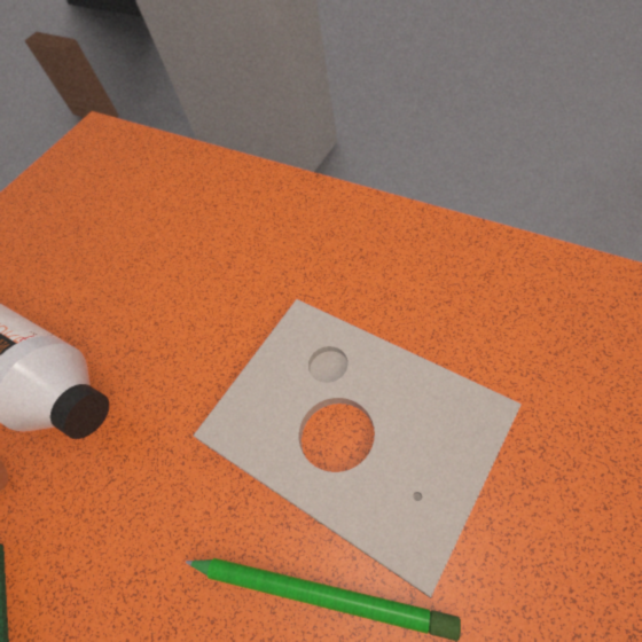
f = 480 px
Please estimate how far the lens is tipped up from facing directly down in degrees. 33 degrees.
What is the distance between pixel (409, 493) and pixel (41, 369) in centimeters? 22 centimeters.
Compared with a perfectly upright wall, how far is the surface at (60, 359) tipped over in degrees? 33 degrees.
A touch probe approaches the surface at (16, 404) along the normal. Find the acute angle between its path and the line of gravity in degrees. 50 degrees.
